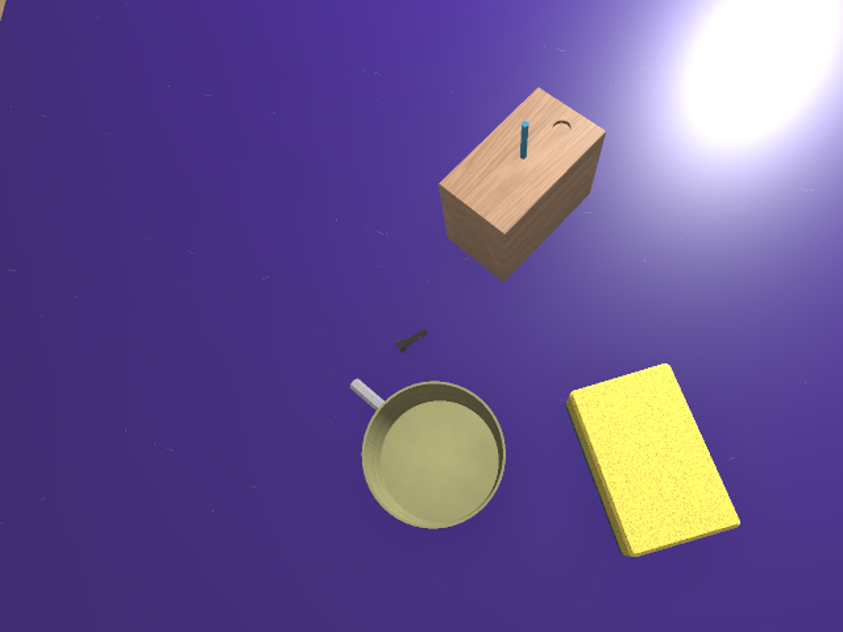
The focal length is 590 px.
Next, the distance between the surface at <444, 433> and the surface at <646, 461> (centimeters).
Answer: 14 cm.
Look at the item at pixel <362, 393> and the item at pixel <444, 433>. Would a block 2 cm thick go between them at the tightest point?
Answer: Nope.
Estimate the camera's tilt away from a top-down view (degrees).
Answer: 21 degrees.
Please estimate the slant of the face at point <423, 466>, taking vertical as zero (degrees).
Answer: 90 degrees.
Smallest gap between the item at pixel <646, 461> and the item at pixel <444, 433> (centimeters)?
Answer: 5 cm.
